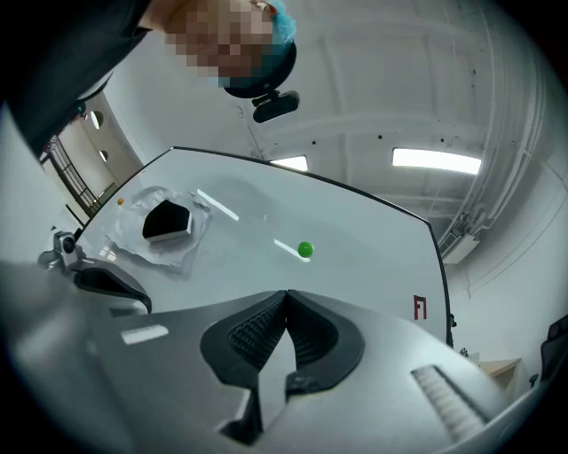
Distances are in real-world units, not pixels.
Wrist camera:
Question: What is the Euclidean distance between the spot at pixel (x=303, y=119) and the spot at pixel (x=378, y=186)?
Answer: 5.8ft

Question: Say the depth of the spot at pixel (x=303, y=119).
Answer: 6.0ft

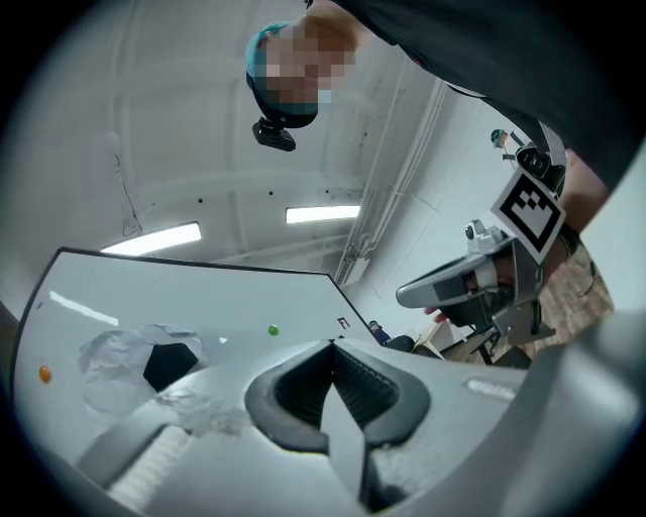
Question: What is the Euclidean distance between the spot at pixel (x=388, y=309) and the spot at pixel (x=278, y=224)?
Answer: 10.6ft

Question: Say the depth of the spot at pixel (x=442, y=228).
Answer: 7.7ft

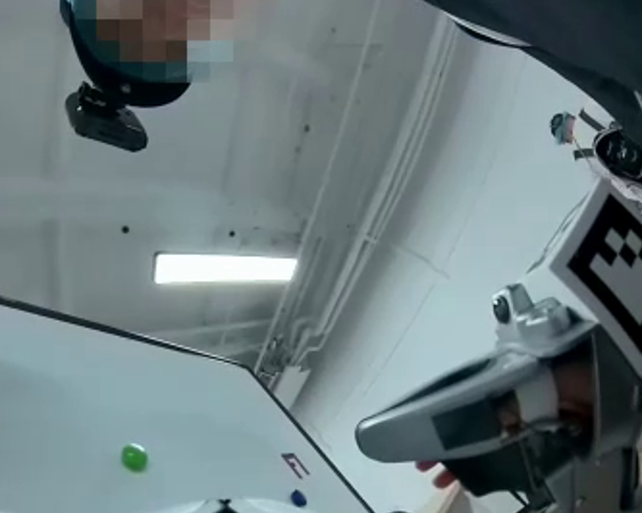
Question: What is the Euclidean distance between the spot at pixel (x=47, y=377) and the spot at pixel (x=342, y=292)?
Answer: 10.2ft

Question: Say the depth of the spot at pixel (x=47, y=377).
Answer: 0.7ft

